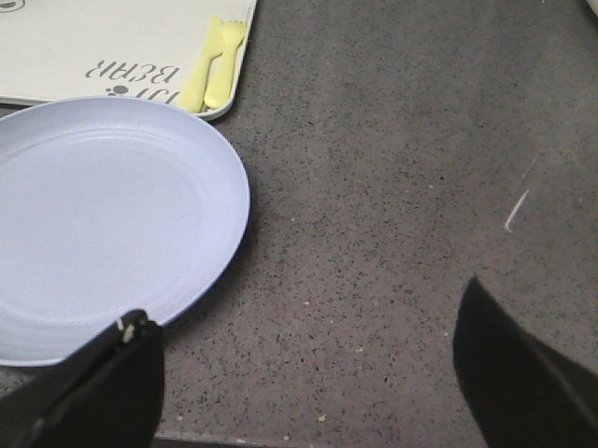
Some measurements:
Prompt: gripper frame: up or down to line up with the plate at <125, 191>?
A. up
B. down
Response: B

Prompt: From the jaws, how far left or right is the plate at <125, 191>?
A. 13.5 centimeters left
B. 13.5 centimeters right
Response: A

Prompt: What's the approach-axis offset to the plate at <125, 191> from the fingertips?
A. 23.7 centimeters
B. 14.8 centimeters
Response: A

